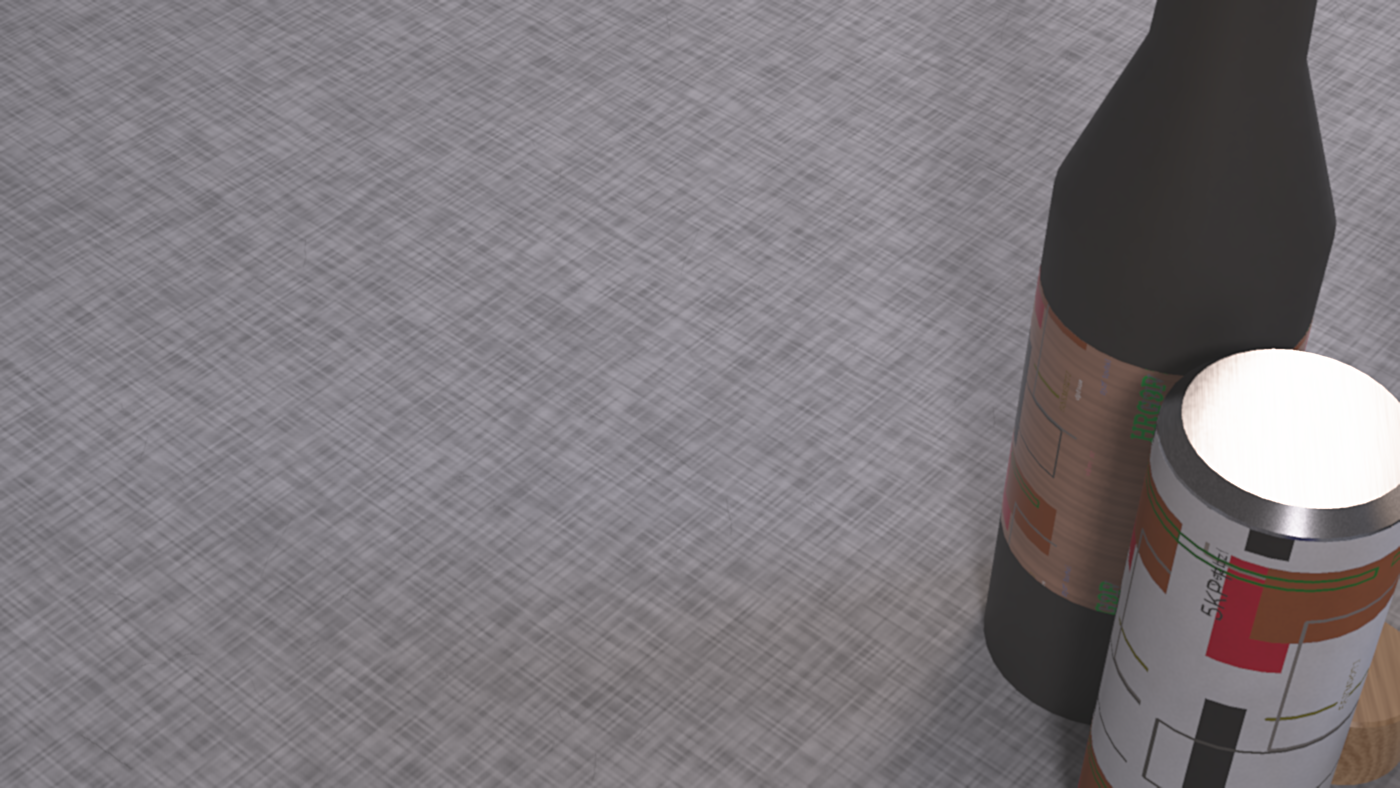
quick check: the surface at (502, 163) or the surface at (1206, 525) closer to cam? The surface at (1206, 525).
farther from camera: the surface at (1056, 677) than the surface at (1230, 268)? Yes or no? Yes.
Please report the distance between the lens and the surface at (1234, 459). 44.9 cm.
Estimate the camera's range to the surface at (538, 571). 60.5 cm.
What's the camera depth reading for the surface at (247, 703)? 57.0 cm.
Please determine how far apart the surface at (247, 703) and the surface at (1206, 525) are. 24.5 cm.
